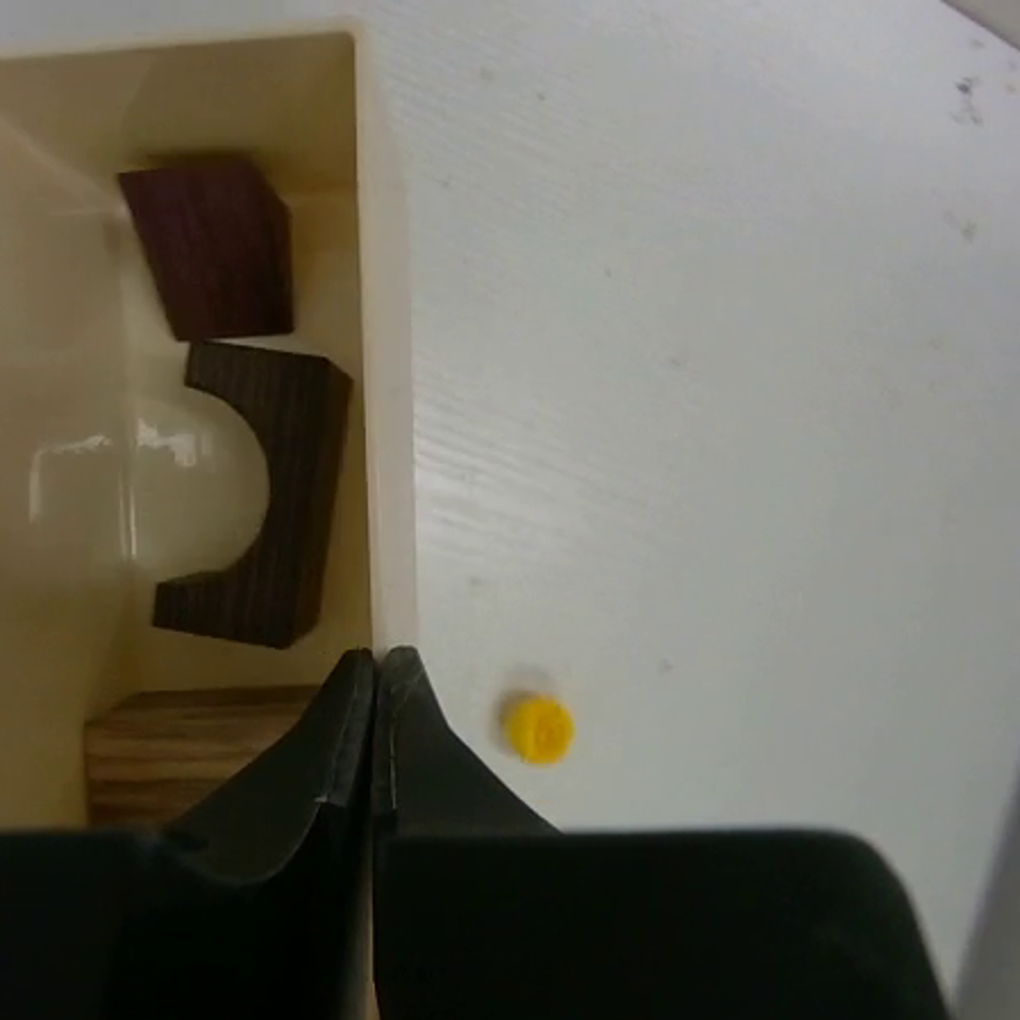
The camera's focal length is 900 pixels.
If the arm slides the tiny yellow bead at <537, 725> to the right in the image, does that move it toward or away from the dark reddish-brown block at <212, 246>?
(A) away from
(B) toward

(A) away from

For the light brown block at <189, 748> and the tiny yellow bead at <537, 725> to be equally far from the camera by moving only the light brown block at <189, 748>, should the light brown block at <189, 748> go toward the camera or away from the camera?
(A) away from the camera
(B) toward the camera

(A) away from the camera

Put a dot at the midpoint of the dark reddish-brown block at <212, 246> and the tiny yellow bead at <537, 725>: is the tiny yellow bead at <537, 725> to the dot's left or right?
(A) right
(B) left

(A) right

